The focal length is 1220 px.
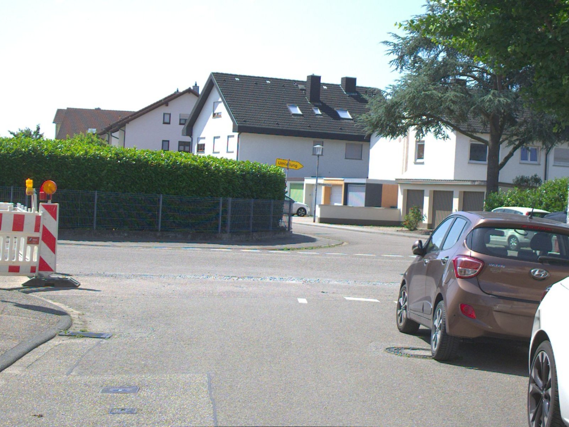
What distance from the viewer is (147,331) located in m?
13.8

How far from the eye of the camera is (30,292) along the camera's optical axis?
663 inches

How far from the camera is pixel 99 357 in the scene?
37.2 ft

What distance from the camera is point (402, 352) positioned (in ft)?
40.9

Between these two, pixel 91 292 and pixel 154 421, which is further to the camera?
pixel 91 292

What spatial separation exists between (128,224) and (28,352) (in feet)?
75.3

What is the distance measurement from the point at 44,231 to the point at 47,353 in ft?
23.2

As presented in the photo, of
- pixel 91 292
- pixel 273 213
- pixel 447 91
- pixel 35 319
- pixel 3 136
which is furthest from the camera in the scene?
pixel 447 91

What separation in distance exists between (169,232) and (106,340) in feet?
71.3

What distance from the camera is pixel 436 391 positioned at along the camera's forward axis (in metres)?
9.98

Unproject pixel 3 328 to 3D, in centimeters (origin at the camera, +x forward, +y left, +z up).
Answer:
(1253, 290, -118)

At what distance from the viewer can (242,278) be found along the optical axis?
2115cm

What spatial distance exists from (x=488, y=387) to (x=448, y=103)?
46.6 metres

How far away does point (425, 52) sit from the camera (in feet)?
188

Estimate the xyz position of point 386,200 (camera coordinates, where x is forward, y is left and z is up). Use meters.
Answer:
(73.45, -6.13, 0.81)

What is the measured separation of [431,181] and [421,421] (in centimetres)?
5913

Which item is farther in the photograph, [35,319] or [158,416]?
[35,319]

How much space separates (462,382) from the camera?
35.1ft

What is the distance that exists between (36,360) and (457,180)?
54.9 meters

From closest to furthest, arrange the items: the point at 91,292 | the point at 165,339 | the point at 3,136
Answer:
1. the point at 165,339
2. the point at 91,292
3. the point at 3,136

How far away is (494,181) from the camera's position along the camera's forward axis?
202ft

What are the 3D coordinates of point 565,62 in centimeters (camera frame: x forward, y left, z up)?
(1677, -385, 205)

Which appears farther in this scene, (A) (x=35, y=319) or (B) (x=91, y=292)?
(B) (x=91, y=292)
